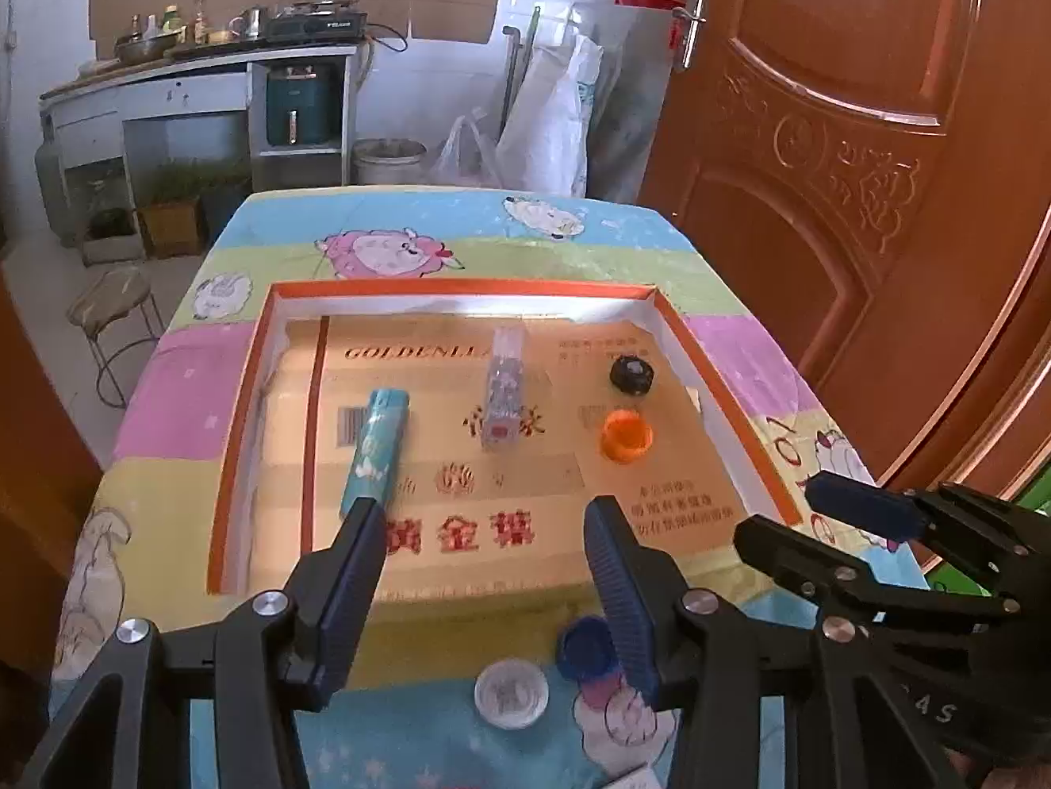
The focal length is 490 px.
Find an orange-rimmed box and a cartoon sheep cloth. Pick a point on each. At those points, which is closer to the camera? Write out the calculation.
Orange-rimmed box: pixel (482, 530), depth ≈ 23.6 cm
Cartoon sheep cloth: pixel (358, 255), depth ≈ 42.2 cm
Depths: 23.6 < 42.2
Answer: orange-rimmed box
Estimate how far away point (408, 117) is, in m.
1.771
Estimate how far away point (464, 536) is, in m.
0.232
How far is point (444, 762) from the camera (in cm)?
15.2
